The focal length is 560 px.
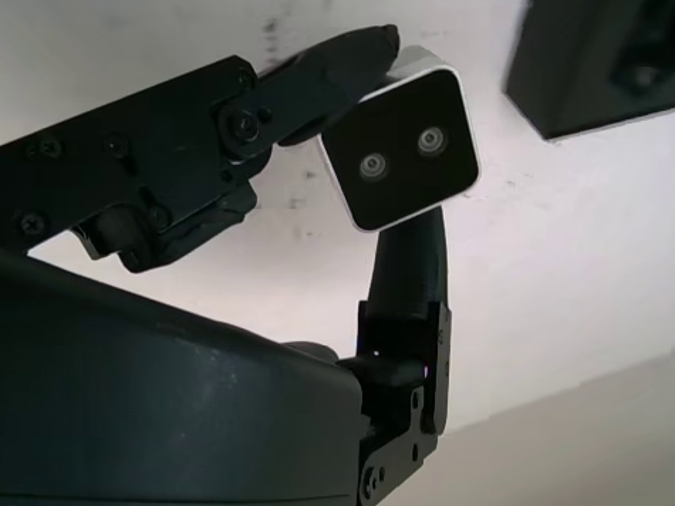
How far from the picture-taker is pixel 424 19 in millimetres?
215

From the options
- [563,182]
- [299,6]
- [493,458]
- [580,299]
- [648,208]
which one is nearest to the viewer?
[299,6]

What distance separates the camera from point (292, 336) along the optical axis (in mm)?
367

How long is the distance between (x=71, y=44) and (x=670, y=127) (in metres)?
0.32

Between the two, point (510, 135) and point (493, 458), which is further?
point (493, 458)

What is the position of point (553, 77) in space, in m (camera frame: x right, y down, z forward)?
(0.085, -0.069, 0.219)

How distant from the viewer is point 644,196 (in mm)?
383

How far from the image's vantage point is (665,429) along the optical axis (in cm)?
90.3

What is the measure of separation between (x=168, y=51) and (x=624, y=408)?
89.6cm

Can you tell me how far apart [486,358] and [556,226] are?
19.0 cm

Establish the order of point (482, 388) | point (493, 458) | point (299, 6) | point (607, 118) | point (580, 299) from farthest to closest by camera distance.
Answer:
point (493, 458), point (482, 388), point (580, 299), point (607, 118), point (299, 6)

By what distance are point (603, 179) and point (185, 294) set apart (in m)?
0.26

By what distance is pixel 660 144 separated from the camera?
1.107ft

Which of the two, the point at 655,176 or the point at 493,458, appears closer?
the point at 655,176

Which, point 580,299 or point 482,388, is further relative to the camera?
point 482,388

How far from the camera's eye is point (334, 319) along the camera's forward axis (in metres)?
0.37

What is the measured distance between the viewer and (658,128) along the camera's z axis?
32.5 cm

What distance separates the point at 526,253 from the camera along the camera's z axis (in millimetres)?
390

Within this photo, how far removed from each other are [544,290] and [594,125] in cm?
23.2

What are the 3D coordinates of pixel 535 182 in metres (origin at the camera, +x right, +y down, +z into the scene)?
(0.114, -0.041, 0.325)

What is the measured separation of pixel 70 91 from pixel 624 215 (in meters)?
0.36

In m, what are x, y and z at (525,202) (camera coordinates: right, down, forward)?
(0.112, -0.031, 0.338)

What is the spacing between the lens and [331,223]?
29.4 centimetres
